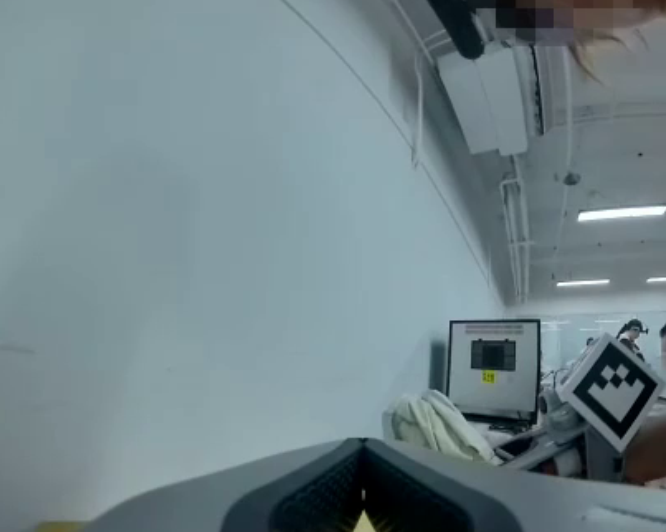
Distance (point 410,354, the monitor at 494,372) (inches): 15
Distance (point 362,370, point 319,258) (inches): 14
Distance (point 463,351, point 455,147) (inches): 88
Distance (point 156,369, point 301,152) (inches): 23
closer to camera (the monitor at 494,372 vs point 319,258): point 319,258
point 362,370 or point 156,369 in front: point 156,369
point 410,354 depth (inches): 38
